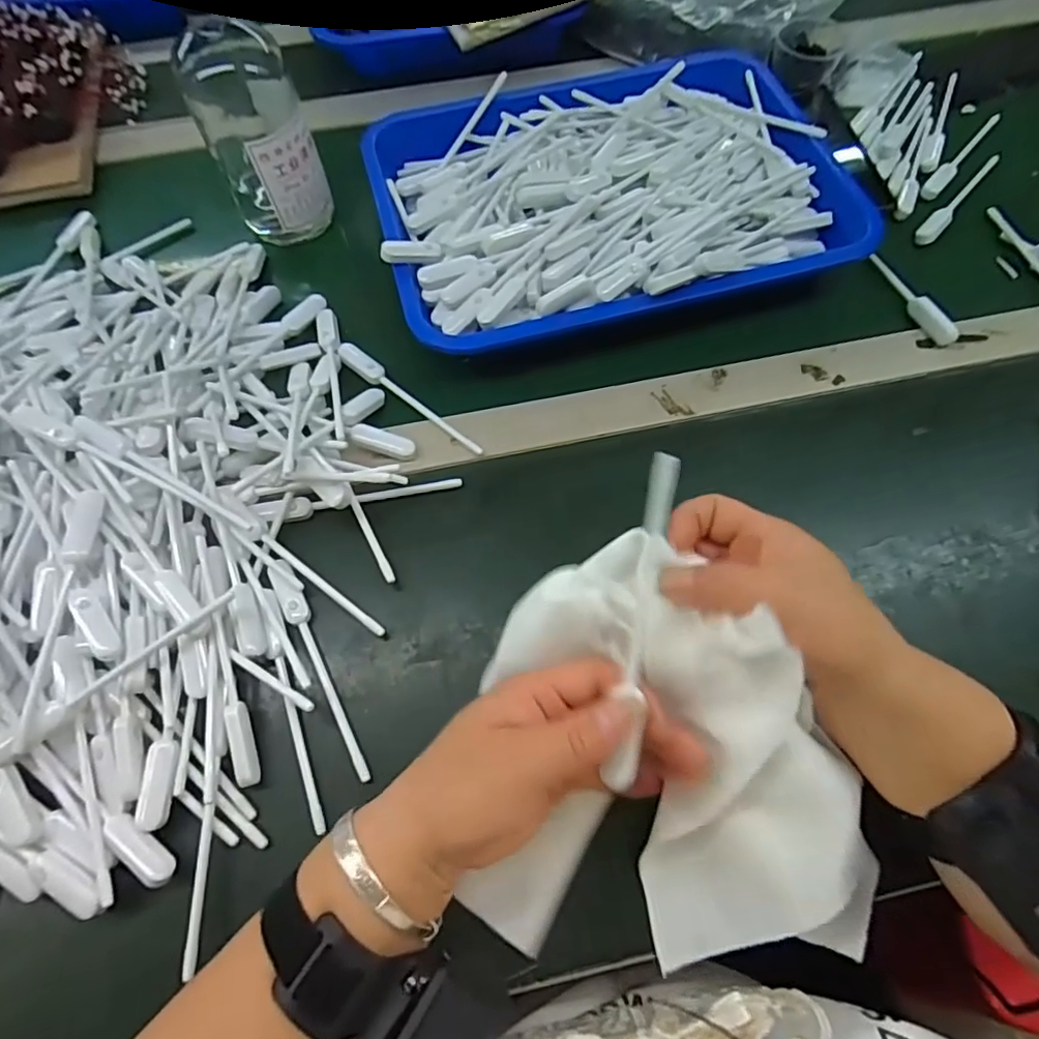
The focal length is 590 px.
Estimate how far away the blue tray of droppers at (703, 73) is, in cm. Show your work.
Endpoints: (400, 306), (869, 194)
True size ~ 39.0 cm
Size in the image = sqrt((869 - 400)**2 + (306 - 194)**2) = 482 px
Depth = focal length * true size / size in the image = 590 * 39.0 / 482 = 47.7 cm
